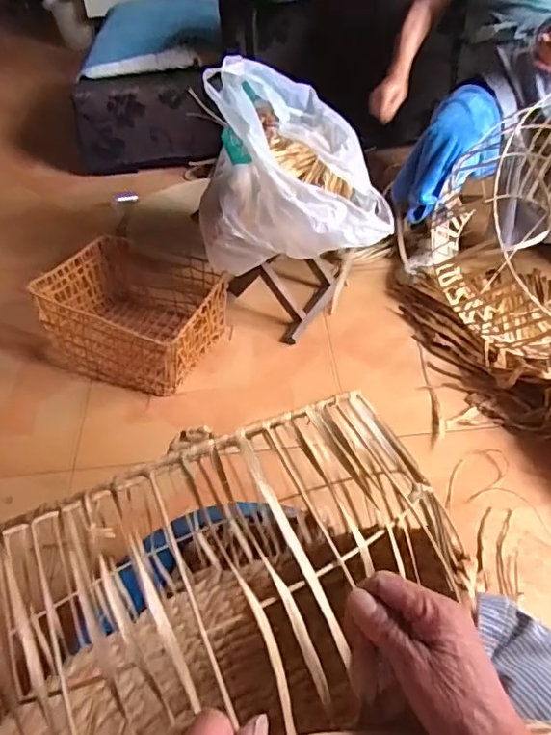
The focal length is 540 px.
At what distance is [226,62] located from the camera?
1.125 m

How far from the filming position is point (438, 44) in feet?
5.346

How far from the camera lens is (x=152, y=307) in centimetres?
141.6

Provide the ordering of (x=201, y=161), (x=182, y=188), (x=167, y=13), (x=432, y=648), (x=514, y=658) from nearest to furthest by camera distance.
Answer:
(x=432, y=648), (x=514, y=658), (x=182, y=188), (x=201, y=161), (x=167, y=13)

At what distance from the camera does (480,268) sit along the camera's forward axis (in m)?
1.356

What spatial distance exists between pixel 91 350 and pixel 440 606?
1.079 metres

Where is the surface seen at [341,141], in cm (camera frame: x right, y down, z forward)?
(14.9, -50.9, 121.4)

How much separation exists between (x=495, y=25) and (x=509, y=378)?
2.743 ft

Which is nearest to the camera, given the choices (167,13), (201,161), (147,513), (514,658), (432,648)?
(432,648)

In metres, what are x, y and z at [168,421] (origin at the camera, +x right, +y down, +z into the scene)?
(-0.240, 0.122, 1.202)

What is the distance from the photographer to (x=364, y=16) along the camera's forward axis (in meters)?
1.704

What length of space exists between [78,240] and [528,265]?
1.331m

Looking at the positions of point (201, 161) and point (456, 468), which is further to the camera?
point (201, 161)

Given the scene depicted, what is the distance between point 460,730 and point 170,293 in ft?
4.033

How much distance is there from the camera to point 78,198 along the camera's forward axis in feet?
5.527

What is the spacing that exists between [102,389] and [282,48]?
4.033 ft

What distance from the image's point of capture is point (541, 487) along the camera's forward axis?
3.417ft

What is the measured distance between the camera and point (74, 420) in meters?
1.282

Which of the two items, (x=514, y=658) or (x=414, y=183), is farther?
(x=414, y=183)

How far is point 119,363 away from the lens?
4.125ft

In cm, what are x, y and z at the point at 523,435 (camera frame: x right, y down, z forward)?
(52.5, 14.4, 113.9)

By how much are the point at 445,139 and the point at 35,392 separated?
110.6 centimetres

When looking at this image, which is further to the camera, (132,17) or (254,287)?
(132,17)
